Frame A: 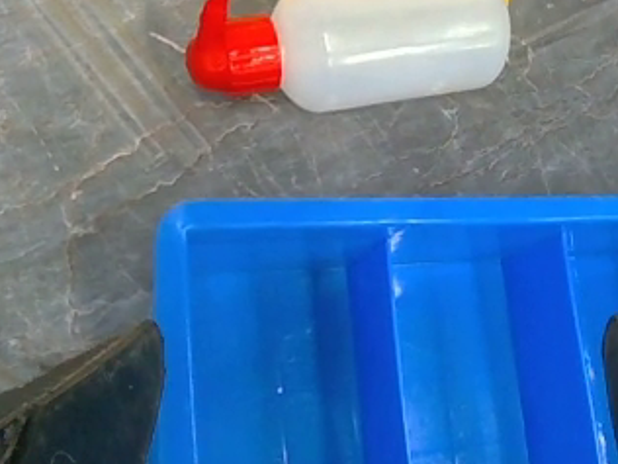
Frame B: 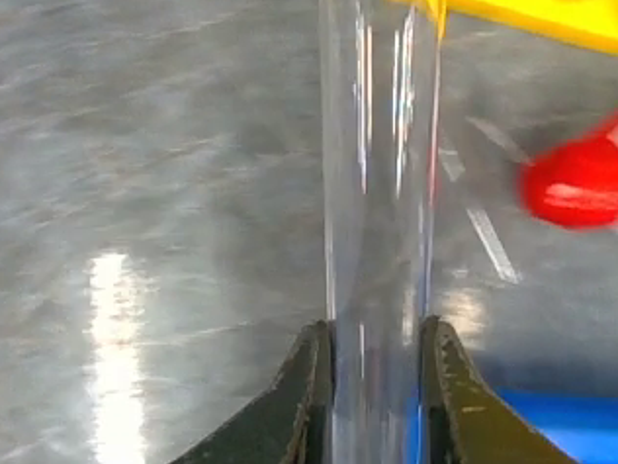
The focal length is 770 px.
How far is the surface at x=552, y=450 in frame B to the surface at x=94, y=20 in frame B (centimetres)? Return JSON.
{"answer_cm": 26.0}
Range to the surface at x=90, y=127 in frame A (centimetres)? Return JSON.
{"answer_cm": 35.7}
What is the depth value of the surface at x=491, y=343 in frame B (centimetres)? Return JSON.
{"answer_cm": 31.6}
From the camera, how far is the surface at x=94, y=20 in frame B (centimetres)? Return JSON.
{"answer_cm": 29.7}
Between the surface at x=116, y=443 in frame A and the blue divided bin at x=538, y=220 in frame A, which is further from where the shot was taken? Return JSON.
{"answer": "blue divided bin at x=538, y=220 in frame A"}
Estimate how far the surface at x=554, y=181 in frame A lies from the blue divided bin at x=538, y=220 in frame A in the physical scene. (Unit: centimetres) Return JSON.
{"answer_cm": 11.8}
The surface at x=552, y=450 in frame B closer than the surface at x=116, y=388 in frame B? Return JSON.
{"answer": true}
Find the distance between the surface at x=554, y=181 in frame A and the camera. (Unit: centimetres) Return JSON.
{"answer_cm": 40.9}
